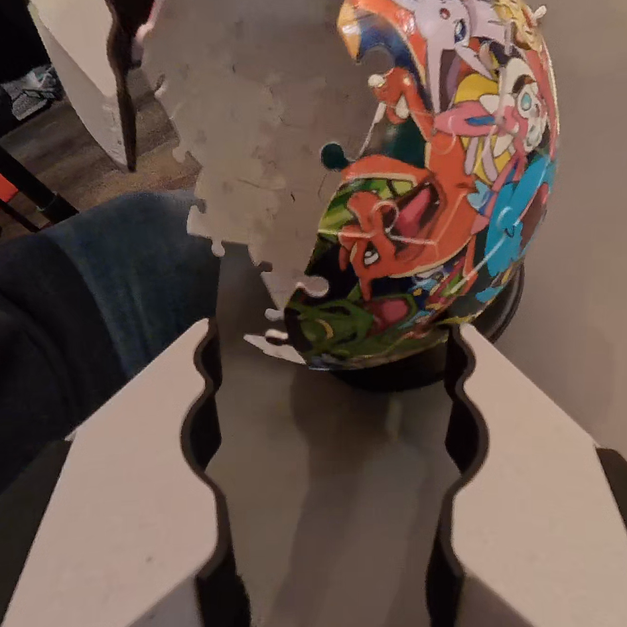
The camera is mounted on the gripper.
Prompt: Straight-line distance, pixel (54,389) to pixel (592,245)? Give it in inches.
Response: My estimate is 9.6 inches.

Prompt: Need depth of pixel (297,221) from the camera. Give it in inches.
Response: Maybe 4.8 inches.

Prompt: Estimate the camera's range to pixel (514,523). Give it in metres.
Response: 0.073 metres, roughly.

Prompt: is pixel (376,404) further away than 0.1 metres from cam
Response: yes

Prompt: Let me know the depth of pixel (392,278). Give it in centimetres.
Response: About 12.1 centimetres.

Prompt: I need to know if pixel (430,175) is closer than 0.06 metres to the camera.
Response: no

